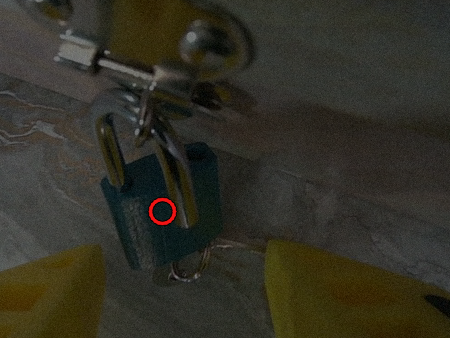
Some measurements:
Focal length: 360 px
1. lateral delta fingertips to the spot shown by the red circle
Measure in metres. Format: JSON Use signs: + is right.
{"right_m": -0.006}
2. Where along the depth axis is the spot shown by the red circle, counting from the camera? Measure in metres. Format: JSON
{"answer_m": 0.085}
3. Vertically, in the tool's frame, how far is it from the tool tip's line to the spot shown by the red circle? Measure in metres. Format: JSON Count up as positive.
{"up_m": 0.017}
